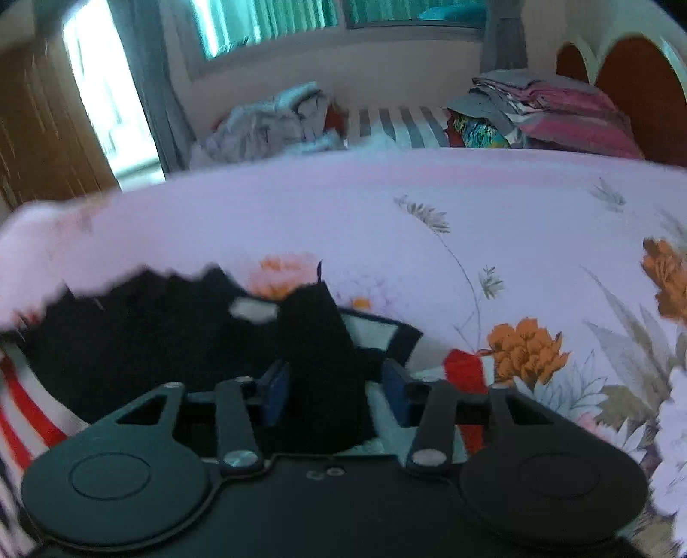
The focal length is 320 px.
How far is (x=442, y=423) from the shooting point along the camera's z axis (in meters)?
0.069

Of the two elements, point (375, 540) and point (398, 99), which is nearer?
point (375, 540)

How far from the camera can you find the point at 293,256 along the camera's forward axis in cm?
25.5

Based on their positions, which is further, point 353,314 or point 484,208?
point 484,208

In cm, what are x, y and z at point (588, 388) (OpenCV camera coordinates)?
(14.8, 5.7, 13.9)

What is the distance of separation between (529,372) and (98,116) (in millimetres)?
4330

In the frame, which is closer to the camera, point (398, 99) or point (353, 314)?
point (353, 314)

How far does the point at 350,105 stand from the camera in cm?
145.5

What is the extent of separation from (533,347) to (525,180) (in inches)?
8.11

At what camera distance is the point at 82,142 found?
1.636 m

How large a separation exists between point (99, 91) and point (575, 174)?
434.2 cm

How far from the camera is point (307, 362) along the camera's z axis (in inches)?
6.05

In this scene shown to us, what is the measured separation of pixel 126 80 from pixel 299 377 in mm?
4158

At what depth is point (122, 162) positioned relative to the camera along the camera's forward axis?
9.010 ft

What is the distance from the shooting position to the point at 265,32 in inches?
52.20

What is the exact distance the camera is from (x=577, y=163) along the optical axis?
297mm

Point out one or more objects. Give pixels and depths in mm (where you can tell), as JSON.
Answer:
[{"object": "black fabric", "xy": [320, 342], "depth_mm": 159}, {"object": "red headboard", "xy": [636, 86]}]

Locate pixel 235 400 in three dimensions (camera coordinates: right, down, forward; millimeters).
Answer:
(-28, 29, 81)
